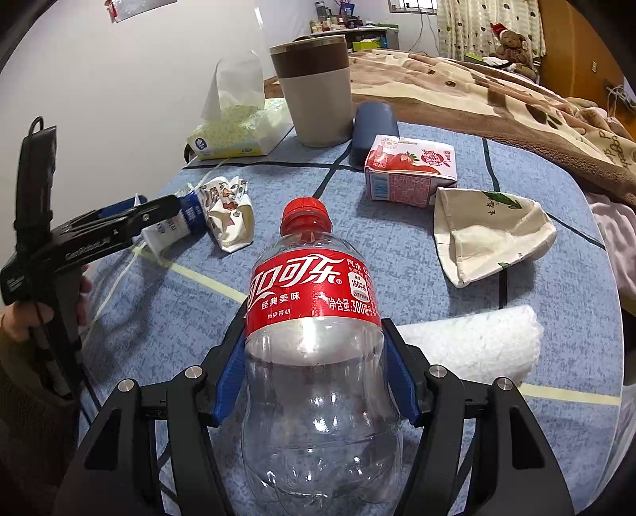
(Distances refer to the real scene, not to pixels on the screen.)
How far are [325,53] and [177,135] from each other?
1.234 metres

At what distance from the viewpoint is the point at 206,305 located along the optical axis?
0.547 ft

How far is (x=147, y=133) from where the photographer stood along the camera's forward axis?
0.883 metres

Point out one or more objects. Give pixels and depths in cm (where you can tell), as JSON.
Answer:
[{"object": "small table", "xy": [557, 190]}, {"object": "squashed paper cup", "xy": [489, 234], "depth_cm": 13.3}, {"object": "empty cola bottle", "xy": [313, 317], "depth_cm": 8.7}, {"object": "pink milk carton", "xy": [409, 170], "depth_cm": 16.2}]

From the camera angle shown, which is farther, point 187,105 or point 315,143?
point 187,105

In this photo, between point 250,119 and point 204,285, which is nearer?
point 204,285

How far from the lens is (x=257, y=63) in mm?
217

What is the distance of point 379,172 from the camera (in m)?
0.168

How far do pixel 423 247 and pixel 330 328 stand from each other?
0.357 ft

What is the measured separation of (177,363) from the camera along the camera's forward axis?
0.142 meters

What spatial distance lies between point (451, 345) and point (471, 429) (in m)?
0.053

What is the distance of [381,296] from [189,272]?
6.04 inches

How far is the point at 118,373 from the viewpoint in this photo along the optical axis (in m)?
0.142

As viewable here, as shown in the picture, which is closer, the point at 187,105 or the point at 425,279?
the point at 425,279

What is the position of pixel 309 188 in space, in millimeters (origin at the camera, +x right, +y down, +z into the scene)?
(-3, -70, 222)

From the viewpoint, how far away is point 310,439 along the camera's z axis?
63 mm

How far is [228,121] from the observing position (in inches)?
10.26

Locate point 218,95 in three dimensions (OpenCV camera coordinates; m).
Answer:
(-0.117, -0.211, 0.238)
